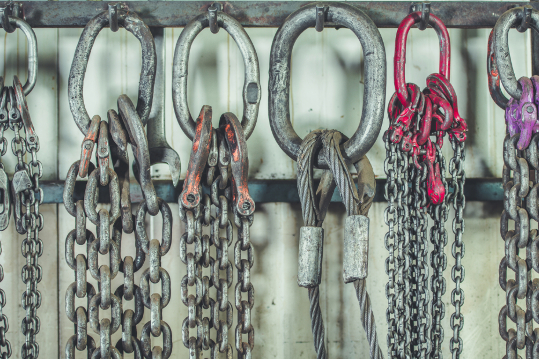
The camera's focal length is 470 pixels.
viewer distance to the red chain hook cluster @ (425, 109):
1.035 meters
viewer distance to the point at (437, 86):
1.068 meters
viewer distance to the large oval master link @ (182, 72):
1.052 meters
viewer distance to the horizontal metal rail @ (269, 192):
1.172 meters
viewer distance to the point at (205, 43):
1.205 meters
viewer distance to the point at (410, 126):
1.036 meters
